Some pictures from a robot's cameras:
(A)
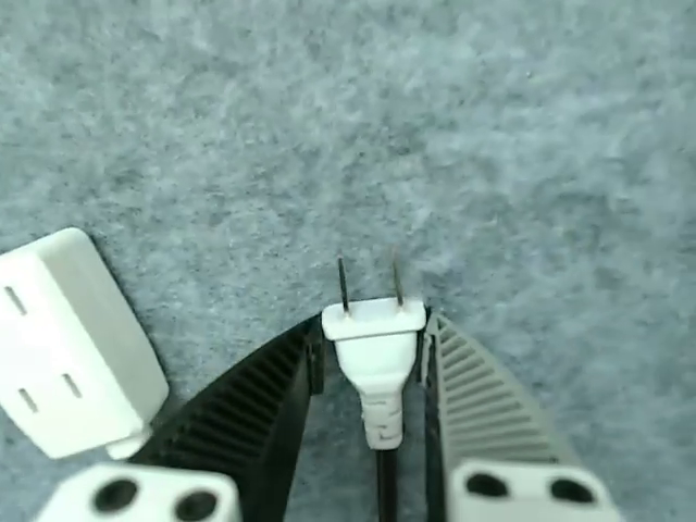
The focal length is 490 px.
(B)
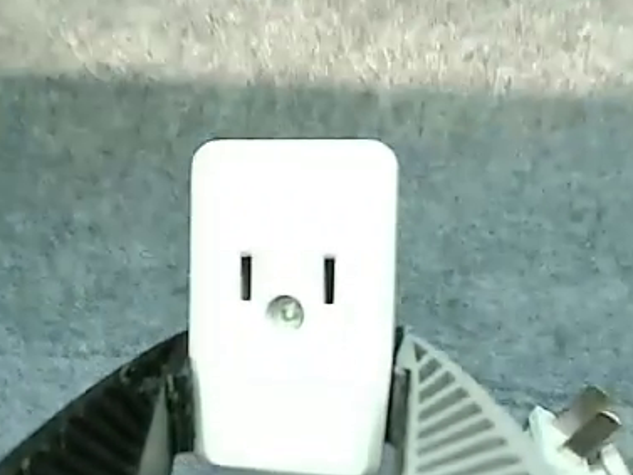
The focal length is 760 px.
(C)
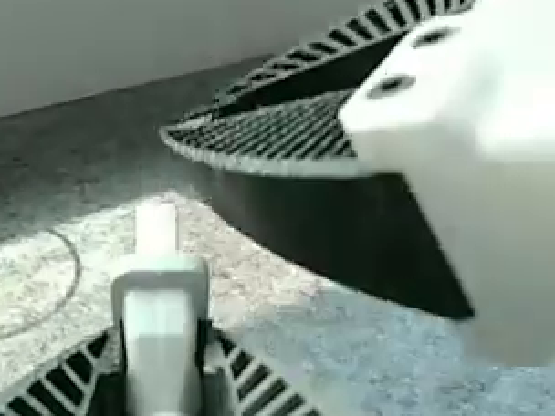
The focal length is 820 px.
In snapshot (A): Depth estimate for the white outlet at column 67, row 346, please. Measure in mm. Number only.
107
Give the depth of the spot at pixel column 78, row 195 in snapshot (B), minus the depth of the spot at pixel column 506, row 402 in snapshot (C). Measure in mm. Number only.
-58
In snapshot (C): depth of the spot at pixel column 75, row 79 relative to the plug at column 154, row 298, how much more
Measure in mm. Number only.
337
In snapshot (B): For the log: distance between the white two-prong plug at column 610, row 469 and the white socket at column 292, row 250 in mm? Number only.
119
